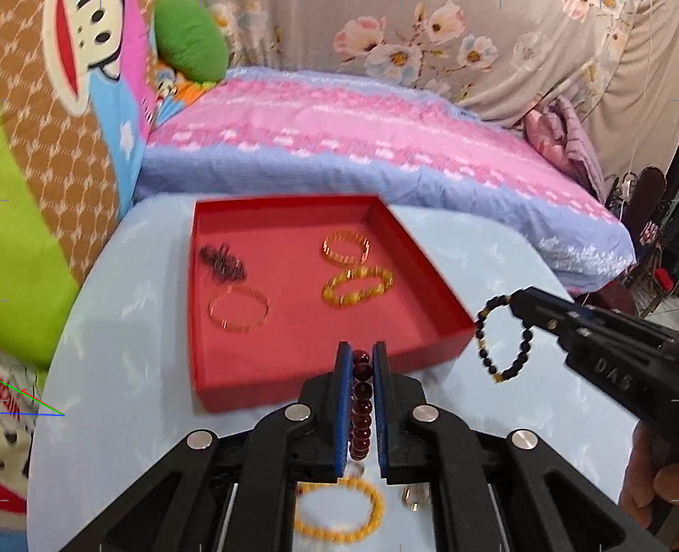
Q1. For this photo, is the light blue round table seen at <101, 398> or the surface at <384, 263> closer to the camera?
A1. light blue round table seen at <101, 398>

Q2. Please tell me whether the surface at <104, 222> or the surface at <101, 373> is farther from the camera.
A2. surface at <104, 222>

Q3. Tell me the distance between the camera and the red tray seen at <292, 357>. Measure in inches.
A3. 11.0

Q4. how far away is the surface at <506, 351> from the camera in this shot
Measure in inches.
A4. 12.5

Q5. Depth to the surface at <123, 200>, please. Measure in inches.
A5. 14.8

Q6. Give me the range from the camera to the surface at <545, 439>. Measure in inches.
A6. 9.5

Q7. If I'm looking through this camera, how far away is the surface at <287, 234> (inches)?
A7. 15.9

